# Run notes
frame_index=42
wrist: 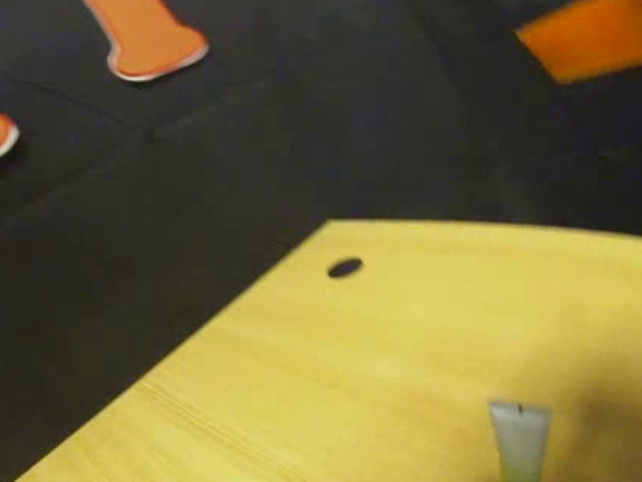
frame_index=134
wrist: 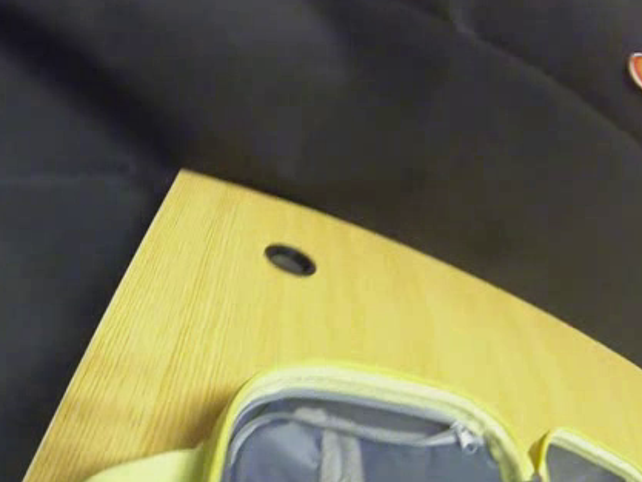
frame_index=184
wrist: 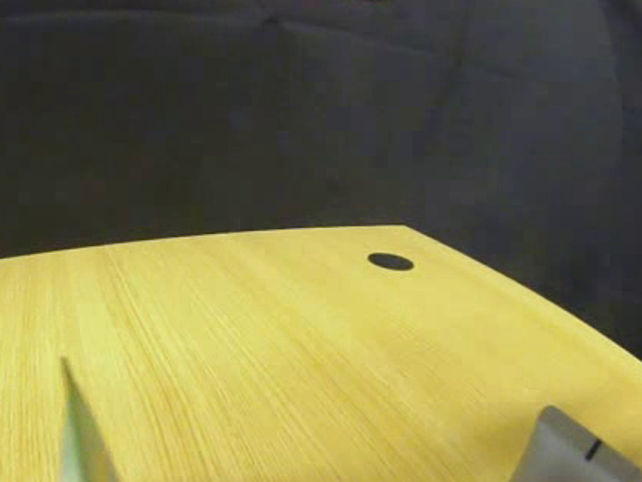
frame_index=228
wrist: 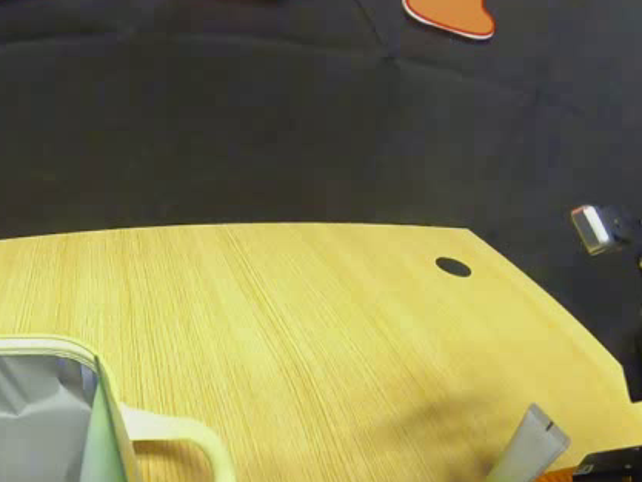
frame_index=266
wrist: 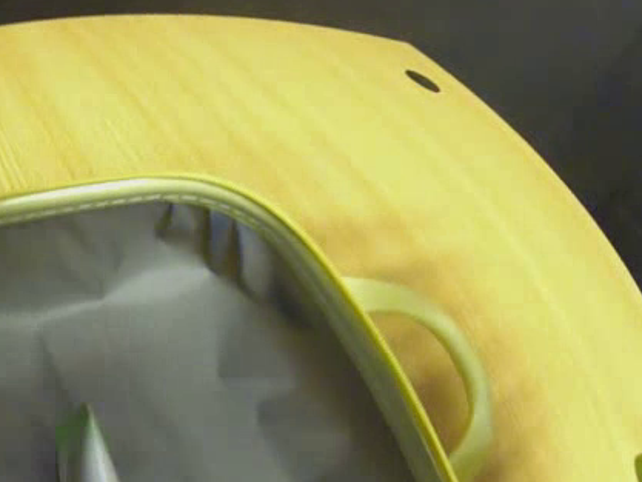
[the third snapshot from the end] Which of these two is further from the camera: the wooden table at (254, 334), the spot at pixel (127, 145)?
spot at pixel (127, 145)

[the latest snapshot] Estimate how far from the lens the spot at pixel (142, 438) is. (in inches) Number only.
7.7

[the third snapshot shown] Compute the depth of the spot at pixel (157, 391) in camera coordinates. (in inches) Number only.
11.7

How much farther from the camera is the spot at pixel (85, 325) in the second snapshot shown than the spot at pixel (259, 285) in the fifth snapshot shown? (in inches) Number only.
11.4

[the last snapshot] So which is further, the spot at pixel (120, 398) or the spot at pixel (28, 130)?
spot at pixel (28, 130)

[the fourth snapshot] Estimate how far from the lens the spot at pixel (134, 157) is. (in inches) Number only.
23.5

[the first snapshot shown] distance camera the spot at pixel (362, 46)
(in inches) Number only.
26.7

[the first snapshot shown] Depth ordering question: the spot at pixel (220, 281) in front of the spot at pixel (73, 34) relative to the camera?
no

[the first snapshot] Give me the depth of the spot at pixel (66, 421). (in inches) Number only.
21.6

